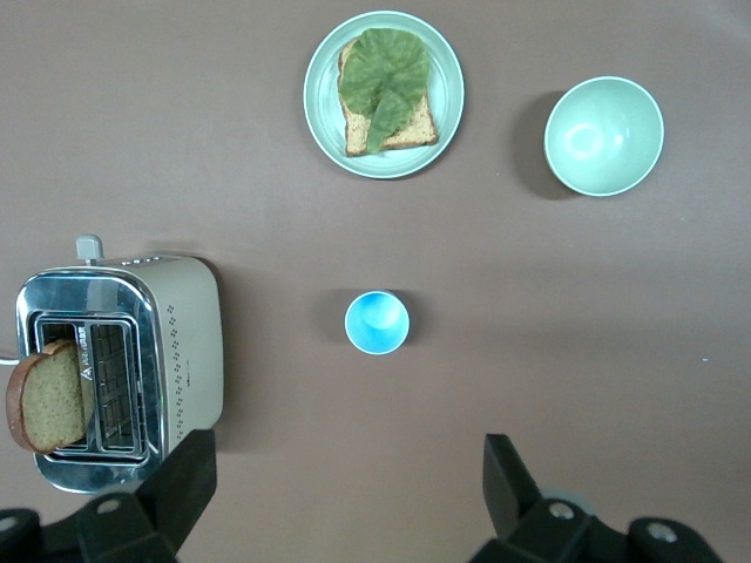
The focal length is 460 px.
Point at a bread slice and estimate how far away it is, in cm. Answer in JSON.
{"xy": [51, 395], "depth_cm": 45.5}
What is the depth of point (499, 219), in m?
0.602
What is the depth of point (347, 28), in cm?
56.0
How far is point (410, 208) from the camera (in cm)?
60.6
